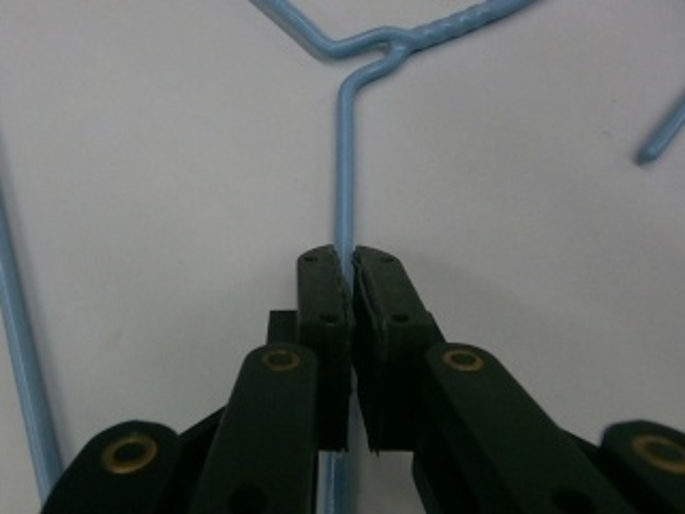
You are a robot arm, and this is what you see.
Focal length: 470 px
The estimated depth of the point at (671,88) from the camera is 12 centimeters.
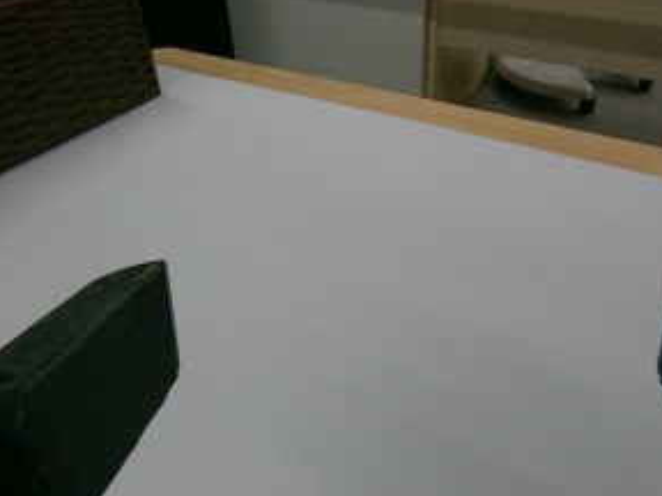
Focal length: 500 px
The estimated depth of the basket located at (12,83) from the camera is 43 centimeters.
